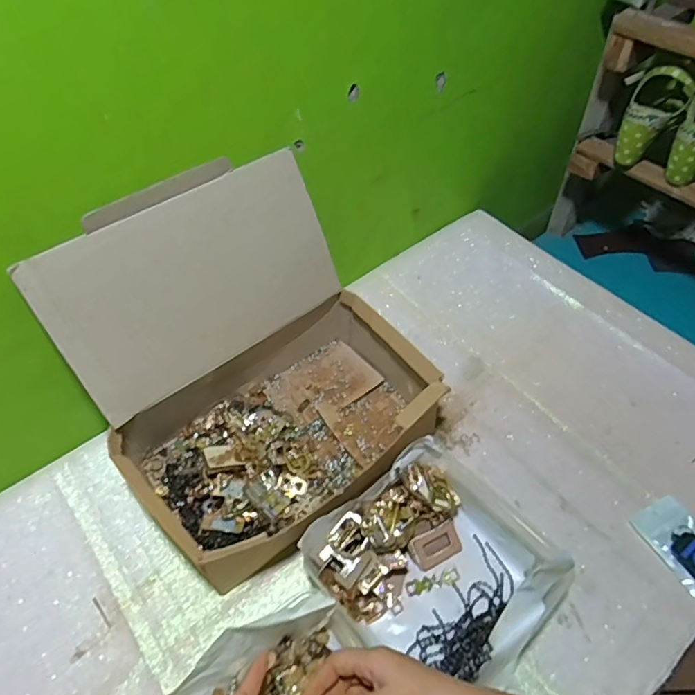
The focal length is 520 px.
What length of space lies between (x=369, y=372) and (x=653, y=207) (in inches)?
31.02

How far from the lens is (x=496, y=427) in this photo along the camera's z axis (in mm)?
669

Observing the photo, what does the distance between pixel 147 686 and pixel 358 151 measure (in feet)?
2.078

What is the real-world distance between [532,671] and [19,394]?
60.8 centimetres

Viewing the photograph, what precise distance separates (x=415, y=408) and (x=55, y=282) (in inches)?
14.97

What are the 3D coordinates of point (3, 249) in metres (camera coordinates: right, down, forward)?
(-0.308, -0.088, 0.469)

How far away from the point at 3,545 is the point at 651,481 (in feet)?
2.484

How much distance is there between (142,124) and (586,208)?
89.2cm

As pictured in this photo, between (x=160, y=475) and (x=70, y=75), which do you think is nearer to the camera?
(x=70, y=75)

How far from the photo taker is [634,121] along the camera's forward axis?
755 millimetres

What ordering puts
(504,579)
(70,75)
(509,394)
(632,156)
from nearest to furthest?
1. (70,75)
2. (504,579)
3. (509,394)
4. (632,156)

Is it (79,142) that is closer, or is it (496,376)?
(79,142)

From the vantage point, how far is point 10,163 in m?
0.428

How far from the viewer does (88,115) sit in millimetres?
439

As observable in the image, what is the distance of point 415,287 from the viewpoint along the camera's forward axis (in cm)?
81.4

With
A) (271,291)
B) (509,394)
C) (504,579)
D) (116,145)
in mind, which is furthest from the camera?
(509,394)

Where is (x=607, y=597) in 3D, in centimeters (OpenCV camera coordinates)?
(27.2, 26.0, 55.0)

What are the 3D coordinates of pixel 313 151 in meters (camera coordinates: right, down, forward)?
(-0.041, -0.234, 0.614)

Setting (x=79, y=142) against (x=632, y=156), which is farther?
(x=632, y=156)

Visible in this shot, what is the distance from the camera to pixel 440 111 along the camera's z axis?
0.708 m

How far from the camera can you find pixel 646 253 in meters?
1.009

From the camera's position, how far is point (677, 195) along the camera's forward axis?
0.783 metres

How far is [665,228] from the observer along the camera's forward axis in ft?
3.500
